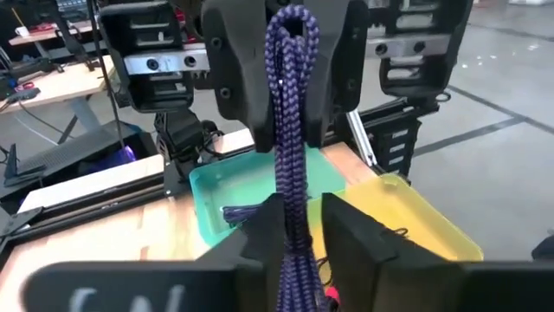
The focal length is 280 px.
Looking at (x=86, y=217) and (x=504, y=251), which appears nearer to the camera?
(x=86, y=217)

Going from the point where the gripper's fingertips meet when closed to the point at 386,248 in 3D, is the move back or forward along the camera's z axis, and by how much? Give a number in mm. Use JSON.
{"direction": "back", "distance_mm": 47}

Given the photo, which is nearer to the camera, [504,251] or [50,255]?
[50,255]

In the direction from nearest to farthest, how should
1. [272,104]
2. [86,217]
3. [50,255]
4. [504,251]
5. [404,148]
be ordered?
[272,104] < [50,255] < [86,217] < [404,148] < [504,251]

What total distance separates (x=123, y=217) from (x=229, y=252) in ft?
2.01

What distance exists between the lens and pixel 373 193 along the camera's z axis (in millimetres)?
503

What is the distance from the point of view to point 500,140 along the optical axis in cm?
184.1

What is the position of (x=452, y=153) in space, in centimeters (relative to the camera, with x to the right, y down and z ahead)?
(111.8, -3.1, 179.9)

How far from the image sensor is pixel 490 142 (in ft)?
6.06

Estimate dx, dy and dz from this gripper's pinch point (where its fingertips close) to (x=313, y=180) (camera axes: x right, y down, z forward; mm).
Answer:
(60, 26, 466)

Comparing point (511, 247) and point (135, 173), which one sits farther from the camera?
point (511, 247)

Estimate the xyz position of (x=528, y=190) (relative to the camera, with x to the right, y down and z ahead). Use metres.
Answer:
(1.336, 0.169, 1.486)

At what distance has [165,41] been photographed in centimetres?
14.7

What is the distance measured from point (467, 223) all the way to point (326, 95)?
1.60 meters

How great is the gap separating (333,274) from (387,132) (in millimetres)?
679

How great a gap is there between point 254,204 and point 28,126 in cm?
295.1

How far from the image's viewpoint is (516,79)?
8.201 ft

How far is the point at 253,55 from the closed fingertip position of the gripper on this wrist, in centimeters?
6.4

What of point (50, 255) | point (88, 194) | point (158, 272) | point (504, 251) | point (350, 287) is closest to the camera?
point (158, 272)

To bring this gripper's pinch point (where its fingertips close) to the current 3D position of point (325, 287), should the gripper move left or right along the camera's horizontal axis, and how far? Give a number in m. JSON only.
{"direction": "right", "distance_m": 0.054}

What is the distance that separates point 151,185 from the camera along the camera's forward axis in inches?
25.13

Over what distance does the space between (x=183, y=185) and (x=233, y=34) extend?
52.6 centimetres

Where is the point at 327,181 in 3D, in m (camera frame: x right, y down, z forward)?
(0.097, 0.046, 0.567)

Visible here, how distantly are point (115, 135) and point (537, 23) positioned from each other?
16.039 ft

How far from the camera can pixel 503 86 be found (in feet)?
7.98

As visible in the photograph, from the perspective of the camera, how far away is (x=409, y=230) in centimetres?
44.9

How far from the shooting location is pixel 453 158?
5.796 feet
